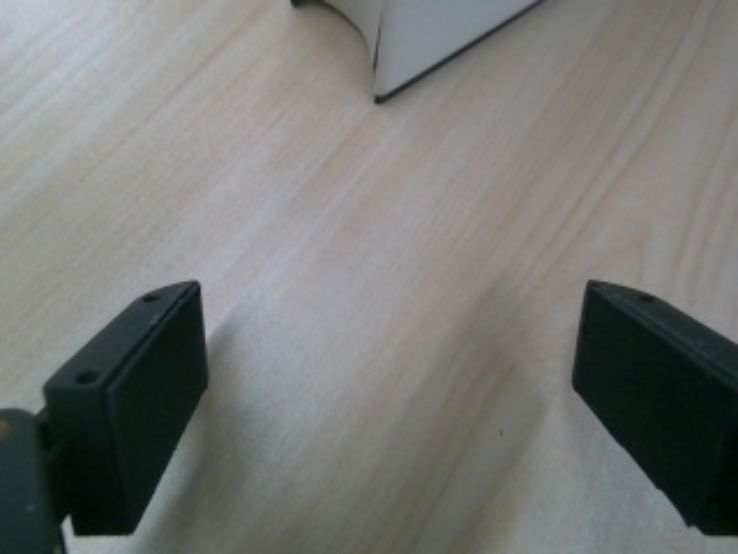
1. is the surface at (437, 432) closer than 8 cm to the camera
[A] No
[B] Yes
A
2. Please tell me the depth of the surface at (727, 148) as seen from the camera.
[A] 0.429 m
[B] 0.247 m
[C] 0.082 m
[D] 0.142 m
D
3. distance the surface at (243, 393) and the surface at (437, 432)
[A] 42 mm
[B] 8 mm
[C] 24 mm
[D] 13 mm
A
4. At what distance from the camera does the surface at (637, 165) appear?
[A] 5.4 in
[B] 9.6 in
A
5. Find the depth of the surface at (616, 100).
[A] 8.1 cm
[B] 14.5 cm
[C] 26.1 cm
B
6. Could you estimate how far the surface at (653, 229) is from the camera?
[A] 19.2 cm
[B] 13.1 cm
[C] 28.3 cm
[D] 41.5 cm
B
